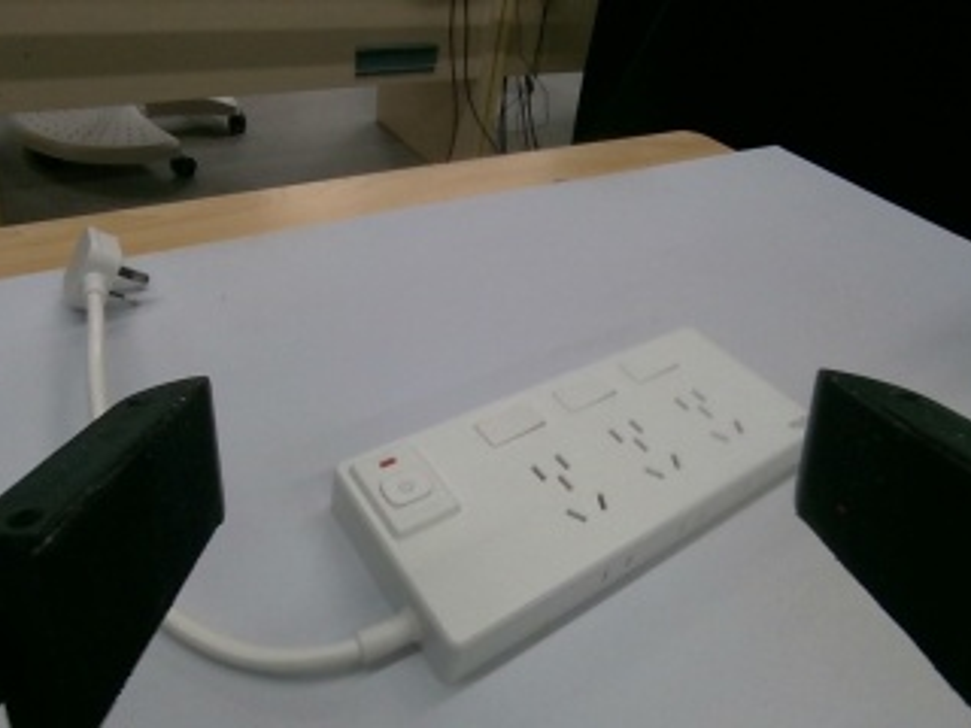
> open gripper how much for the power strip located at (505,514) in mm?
I'd estimate 88 millimetres.
